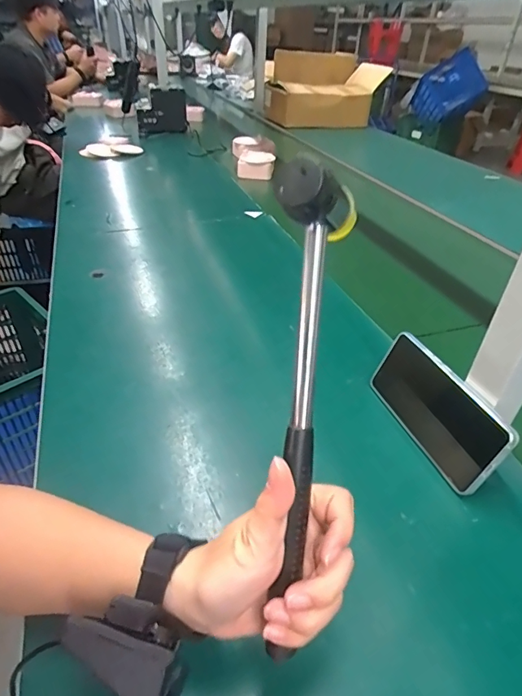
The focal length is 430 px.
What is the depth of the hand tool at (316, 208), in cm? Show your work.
Opposite edges: (306, 158), (299, 581)
Physical span across the line of sight ~ 23.7 cm
Span in the image = sqrt((306 - 299)**2 + (581 - 158)**2) = 423 px
Depth = focal length * physical span / span in the image = 430 * 23.7 / 423 = 24.1 cm
